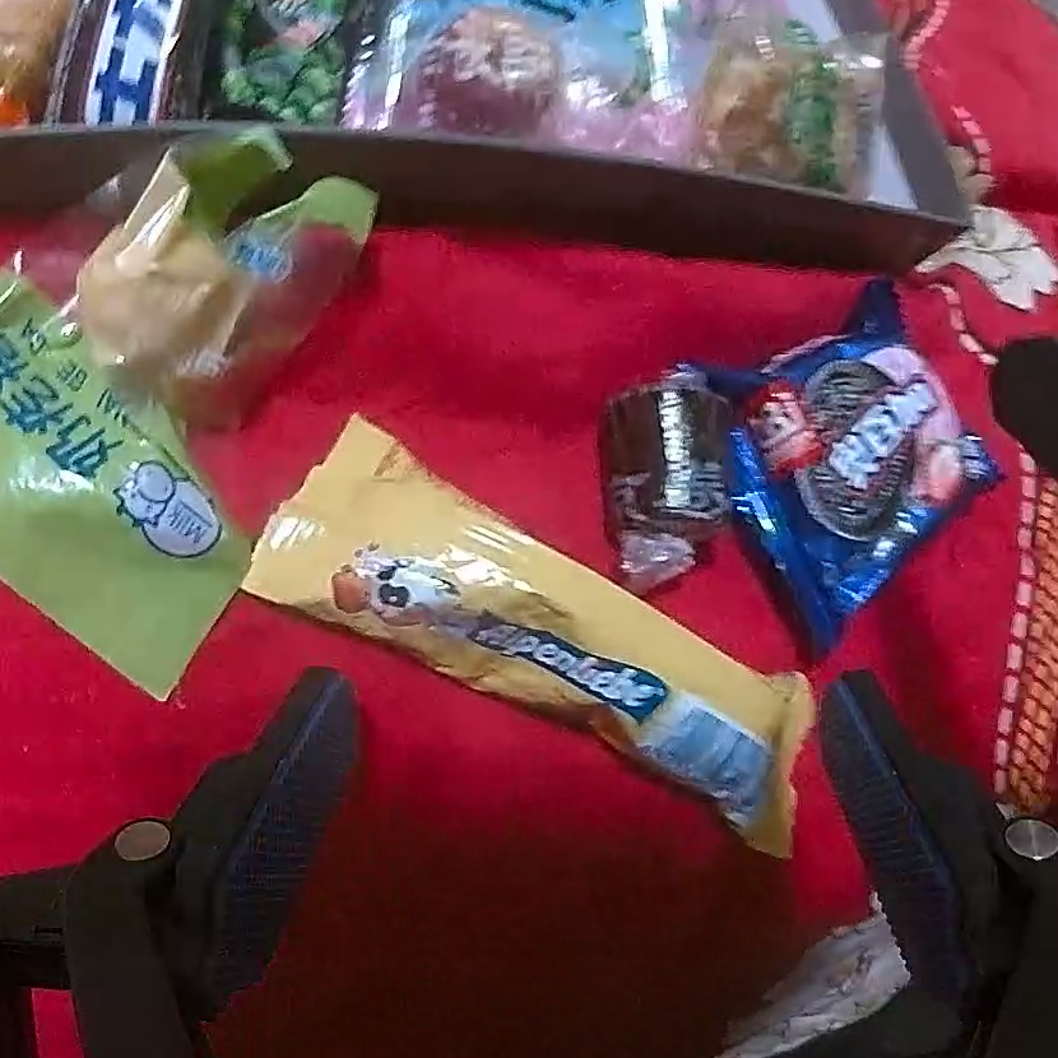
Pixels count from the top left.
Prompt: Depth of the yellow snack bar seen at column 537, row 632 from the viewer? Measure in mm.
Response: Roughly 129 mm from the viewpoint.

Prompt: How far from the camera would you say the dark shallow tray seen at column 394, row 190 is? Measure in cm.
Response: 13.8 cm, roughly.

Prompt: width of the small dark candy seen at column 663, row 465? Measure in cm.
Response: 2.6 cm, roughly.

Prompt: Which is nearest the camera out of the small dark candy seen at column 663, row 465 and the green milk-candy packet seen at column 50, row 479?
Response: The closer one is the green milk-candy packet.

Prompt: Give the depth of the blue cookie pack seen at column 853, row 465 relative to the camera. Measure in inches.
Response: Close to 6.7 in.

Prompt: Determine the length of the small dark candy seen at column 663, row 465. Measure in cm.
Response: I make the small dark candy seen at column 663, row 465 about 4.3 cm.

